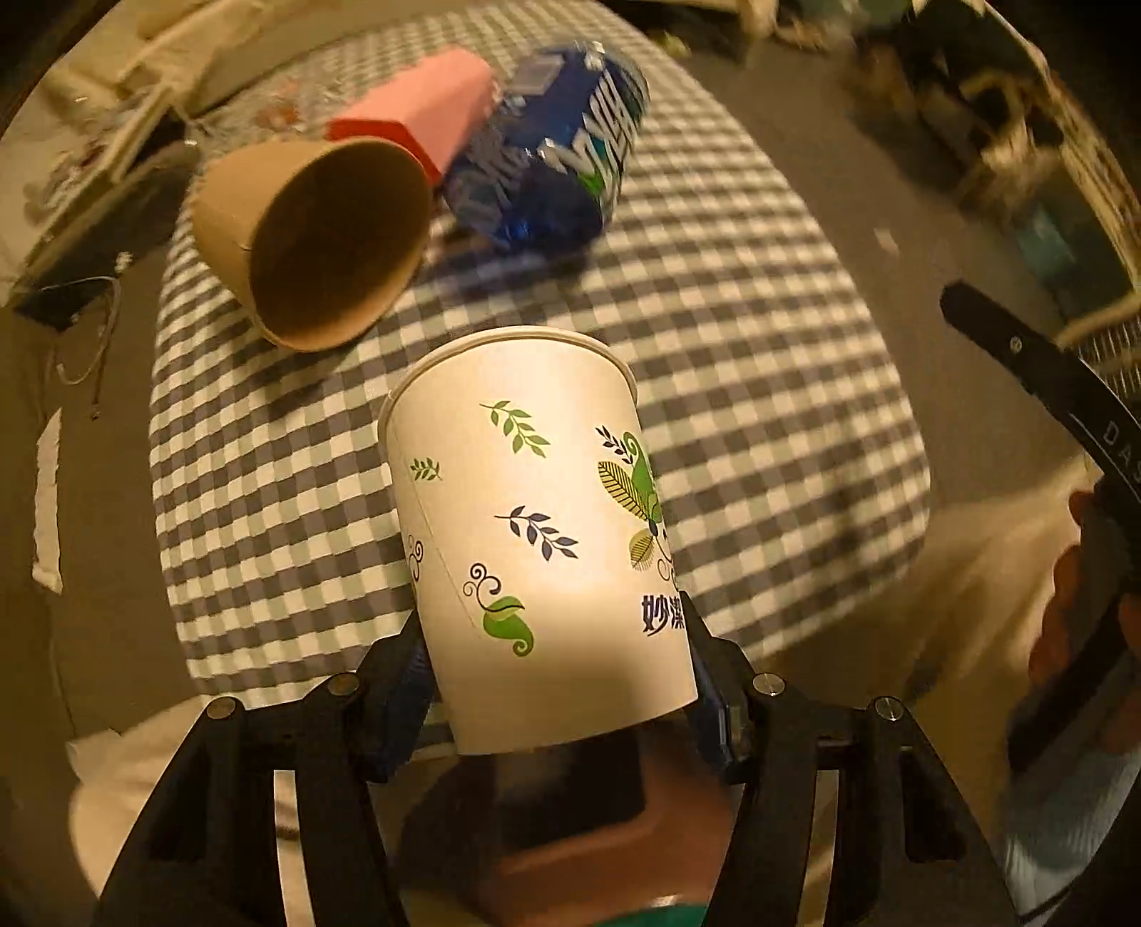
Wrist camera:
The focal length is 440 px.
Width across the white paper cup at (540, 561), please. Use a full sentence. The white paper cup at (540, 561) measures 5.4 cm across.
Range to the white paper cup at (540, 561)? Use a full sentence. The estimated depth of the white paper cup at (540, 561) from the camera is 7.6 cm.
